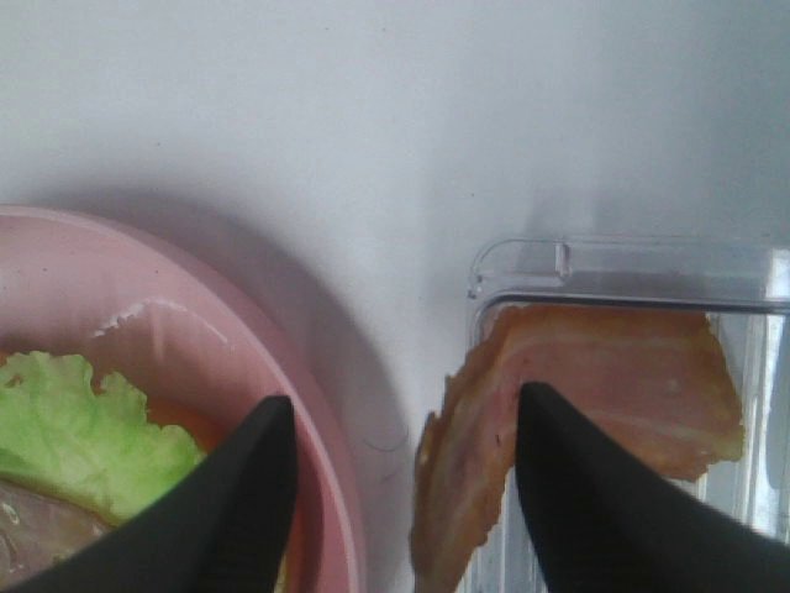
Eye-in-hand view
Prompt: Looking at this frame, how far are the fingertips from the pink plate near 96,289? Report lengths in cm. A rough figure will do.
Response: 13 centimetres

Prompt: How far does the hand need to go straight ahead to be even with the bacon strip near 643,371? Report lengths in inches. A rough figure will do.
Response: 2 inches

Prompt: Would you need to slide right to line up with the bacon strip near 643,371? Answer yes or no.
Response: yes

